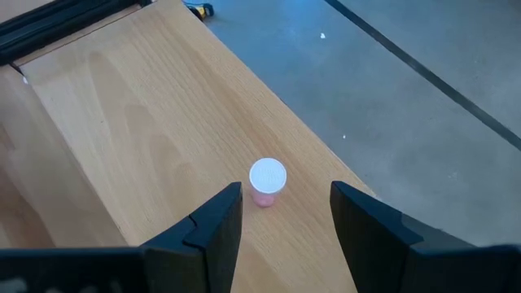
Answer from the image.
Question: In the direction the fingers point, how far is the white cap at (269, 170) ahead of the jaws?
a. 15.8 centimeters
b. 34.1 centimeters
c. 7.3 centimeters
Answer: c

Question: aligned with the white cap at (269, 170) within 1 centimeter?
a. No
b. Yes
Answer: a

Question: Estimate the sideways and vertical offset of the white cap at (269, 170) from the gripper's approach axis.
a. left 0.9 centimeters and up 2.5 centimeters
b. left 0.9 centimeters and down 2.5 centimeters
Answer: b

